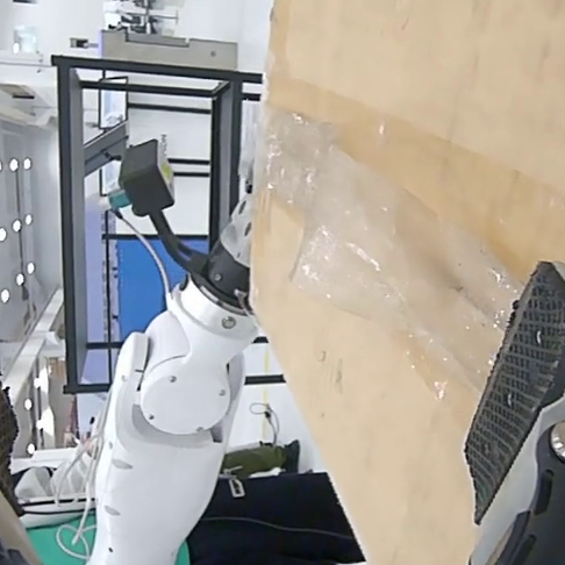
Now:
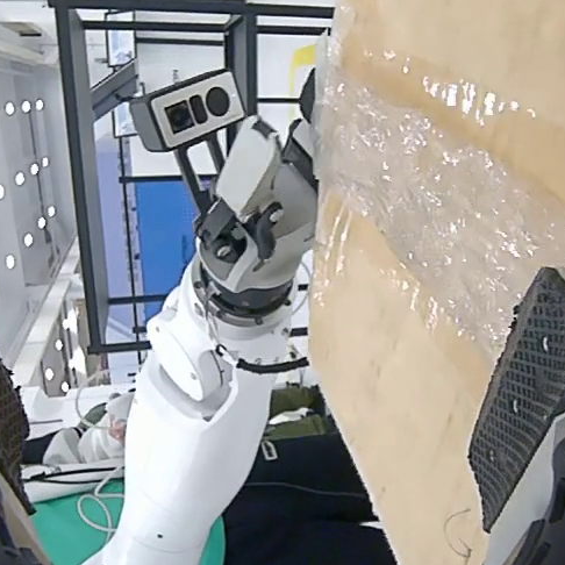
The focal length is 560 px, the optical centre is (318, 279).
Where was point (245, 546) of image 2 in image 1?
out of view
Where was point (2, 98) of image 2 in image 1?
out of view
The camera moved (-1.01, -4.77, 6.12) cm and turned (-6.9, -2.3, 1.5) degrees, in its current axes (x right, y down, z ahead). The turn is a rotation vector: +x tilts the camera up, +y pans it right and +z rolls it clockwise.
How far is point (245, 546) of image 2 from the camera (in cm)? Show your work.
Same point in image 1: out of view, so can't triangulate
Estimated depth ≈ 86.6 cm
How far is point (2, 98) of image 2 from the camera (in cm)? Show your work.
Same point in image 1: out of view, so can't triangulate
Estimated depth ≈ 618.6 cm
